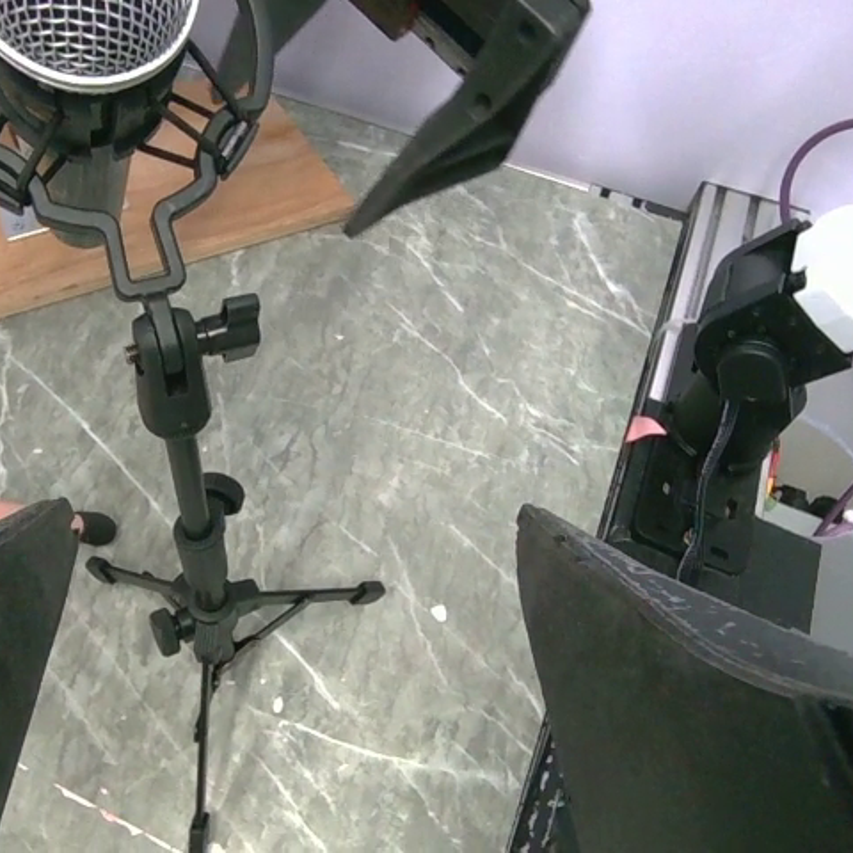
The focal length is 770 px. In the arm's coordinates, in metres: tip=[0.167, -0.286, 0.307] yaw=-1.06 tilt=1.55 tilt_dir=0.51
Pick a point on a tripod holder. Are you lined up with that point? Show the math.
Tripod holder: at (191, 535)
Going straight down, the gripper lands at: (284, 824)
Error right in the image: about -0.039 m
Error up in the image: about 0.067 m
Image right, in the arm's axes = (cos(yaw), sin(yaw)) = (cos(-1.06), sin(-1.06)) = (0.489, -0.872)
Image up, in the arm's axes = (-sin(yaw), cos(yaw)) = (0.872, 0.489)
Move = error right * image right + error up * image up = -0.039 * (0.489, -0.872) + 0.067 * (0.872, 0.489) = (0.039, 0.067) m
Goal = tip + move = (0.167, -0.286) + (0.039, 0.067) = (0.206, -0.219) m
Distance to move = sqrt(0.039^2 + 0.067^2) = 0.078 m
Lined up (within 0.02 m)? 0.078 >= 0.02, so no
